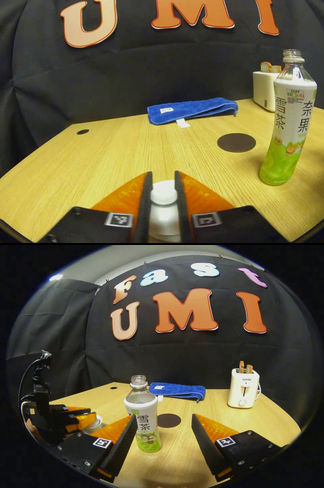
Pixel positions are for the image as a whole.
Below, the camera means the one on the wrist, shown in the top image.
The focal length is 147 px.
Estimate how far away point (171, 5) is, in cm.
45.3
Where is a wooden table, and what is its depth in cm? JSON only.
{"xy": [106, 151], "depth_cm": 37.4}
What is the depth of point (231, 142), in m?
0.324
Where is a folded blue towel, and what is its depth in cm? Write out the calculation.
Position in the image: (190, 109)
Opposite edges: (148, 116), (236, 103)
Span in pixels = √((236 − 148)² + (116 − 103)²) = 89 px
Physical span ≈ 34.3 cm
Depth = focal length × physical span ÷ span in pixels = 147 × 34.3 ÷ 89 = 56.7 cm
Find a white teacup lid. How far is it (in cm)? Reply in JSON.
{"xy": [163, 216], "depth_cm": 8.5}
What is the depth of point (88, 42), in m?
0.512
